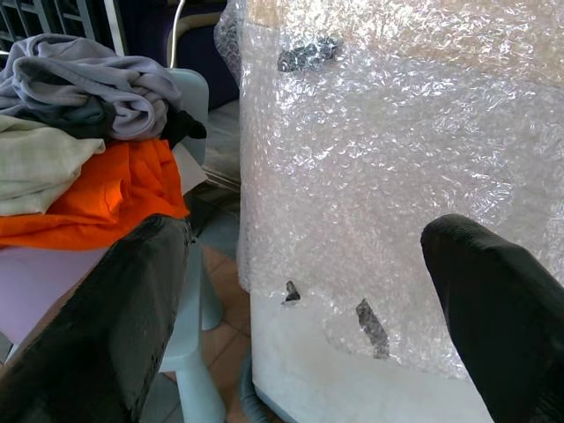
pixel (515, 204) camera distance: 23 centimeters
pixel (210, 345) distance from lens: 92 centimeters
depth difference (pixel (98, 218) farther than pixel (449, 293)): 26 centimeters
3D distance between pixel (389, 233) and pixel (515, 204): 9 centimeters
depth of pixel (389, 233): 29 centimeters
